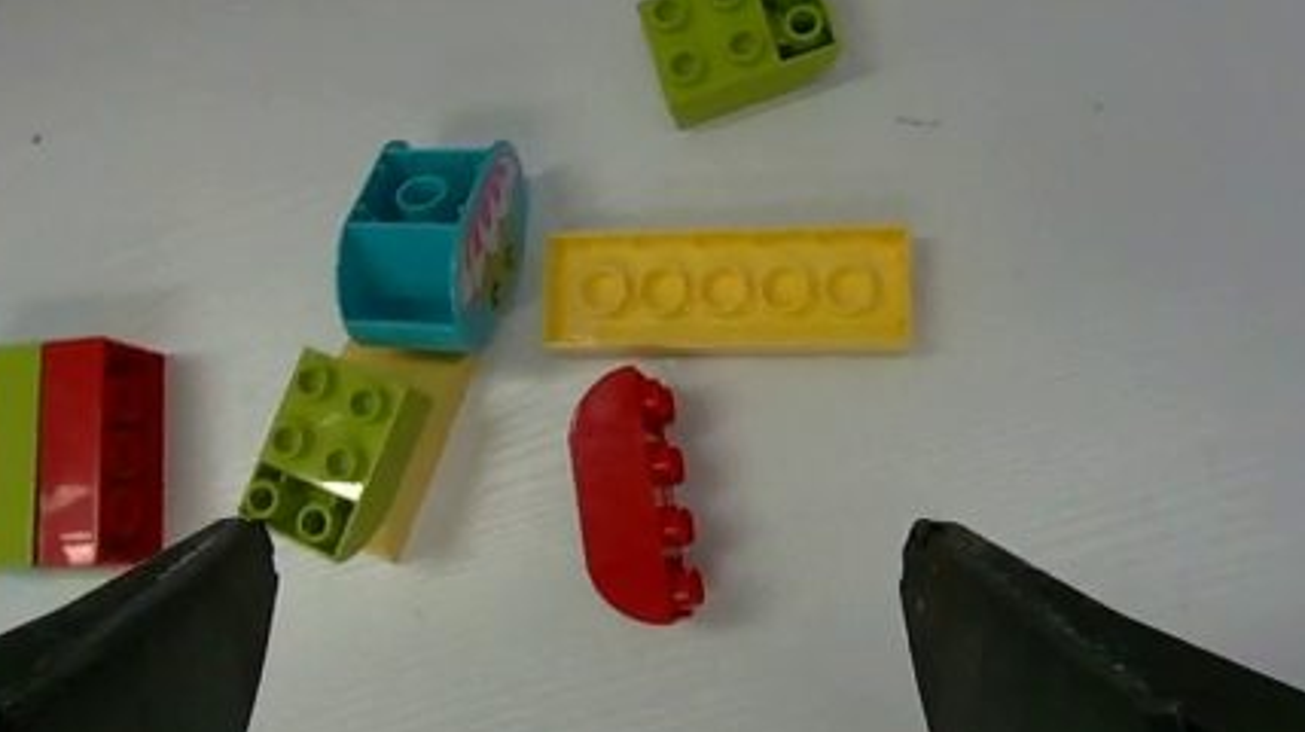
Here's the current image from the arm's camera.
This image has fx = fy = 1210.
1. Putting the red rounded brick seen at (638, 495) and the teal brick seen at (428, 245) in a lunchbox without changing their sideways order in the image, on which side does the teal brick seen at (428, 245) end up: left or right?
left
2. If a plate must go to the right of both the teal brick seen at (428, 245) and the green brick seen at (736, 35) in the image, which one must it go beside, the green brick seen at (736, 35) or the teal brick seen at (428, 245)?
the green brick
